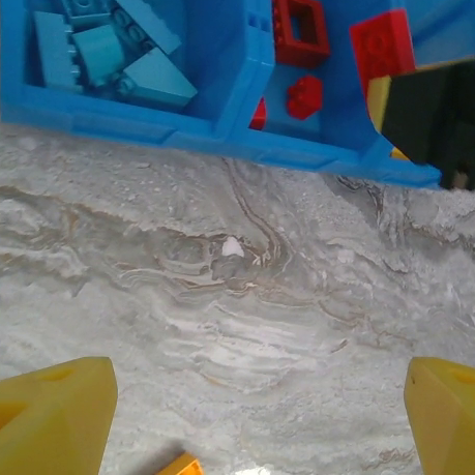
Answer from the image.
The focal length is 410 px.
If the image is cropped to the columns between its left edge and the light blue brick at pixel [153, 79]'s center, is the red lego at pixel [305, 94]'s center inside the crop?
no
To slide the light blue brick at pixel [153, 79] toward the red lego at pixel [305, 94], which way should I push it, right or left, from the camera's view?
right
